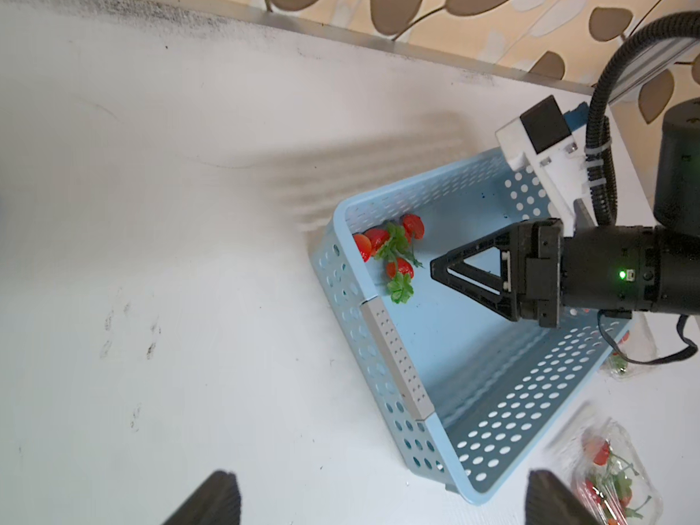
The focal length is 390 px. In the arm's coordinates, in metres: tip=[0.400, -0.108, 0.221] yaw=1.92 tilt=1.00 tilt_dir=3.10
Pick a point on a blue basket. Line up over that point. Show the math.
Blue basket: at (475, 379)
Going straight down, the gripper lands at: (229, 468)
Gap right in the image ≈ 0.218 m
Gap up in the image ≈ 0.071 m
Image right, in the arm's axes = (cos(yaw), sin(yaw)) = (cos(1.92), sin(1.92)) = (-0.342, 0.940)
Image up, in the arm's axes = (-sin(yaw), cos(yaw)) = (-0.940, -0.342)
Move = gap right * image right + gap up * image up = 0.218 * (-0.342, 0.940) + 0.071 * (-0.940, -0.342) = (-0.141, 0.181) m
Goal = tip + move = (0.400, -0.108) + (-0.141, 0.181) = (0.259, 0.073) m
Length of the move = sqrt((-0.141)^2 + 0.181^2) = 0.229 m
Lined up before the move (within 0.02 m)? 0.229 >= 0.02, so no
